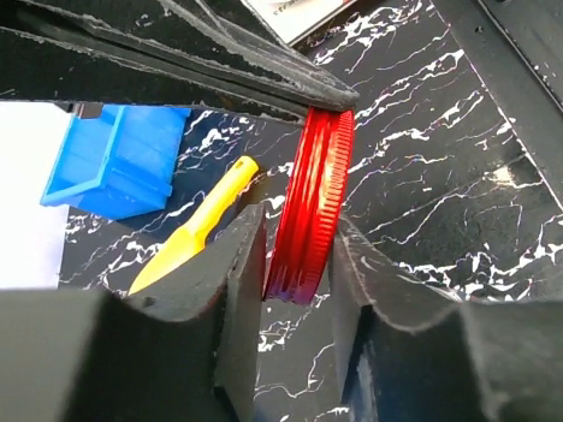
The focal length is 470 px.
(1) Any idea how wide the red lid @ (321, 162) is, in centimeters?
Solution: 1.4cm
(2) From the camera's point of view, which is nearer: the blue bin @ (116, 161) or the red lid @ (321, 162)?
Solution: The red lid
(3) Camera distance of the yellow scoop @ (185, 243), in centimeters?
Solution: 54.4cm
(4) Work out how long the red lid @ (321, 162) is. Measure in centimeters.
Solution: 5.3cm
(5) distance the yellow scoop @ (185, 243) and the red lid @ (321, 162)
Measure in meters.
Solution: 0.459m
